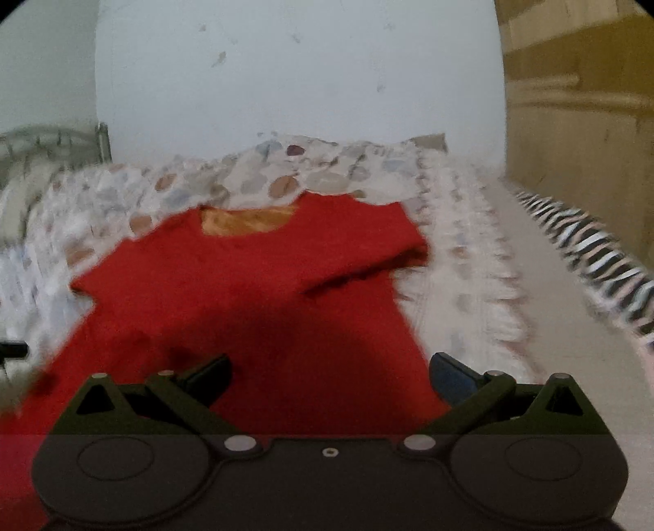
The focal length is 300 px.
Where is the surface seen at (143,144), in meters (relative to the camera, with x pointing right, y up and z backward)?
(-1.132, 0.828, -1.453)

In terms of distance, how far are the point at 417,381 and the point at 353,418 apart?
4.2 cm

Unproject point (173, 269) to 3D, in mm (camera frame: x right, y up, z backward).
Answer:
(-185, 14, -326)

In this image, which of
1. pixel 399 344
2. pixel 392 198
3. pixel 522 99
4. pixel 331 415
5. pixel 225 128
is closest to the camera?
pixel 331 415

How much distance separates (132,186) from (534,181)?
138.1 cm

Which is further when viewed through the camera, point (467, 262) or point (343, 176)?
point (343, 176)

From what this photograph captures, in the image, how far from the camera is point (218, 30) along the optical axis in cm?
109.9

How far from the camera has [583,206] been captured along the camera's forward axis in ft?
2.199

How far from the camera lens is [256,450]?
0.171ft

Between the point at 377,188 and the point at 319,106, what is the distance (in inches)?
39.59

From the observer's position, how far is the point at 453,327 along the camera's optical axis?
0.224 meters

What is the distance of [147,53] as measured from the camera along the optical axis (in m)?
1.154

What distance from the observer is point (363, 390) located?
16.2 centimetres

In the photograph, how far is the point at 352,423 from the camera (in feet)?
0.475

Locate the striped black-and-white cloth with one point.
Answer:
[593, 253]

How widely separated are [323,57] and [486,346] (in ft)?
4.804

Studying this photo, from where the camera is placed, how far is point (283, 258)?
317 millimetres

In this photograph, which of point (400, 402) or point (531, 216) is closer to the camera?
point (400, 402)
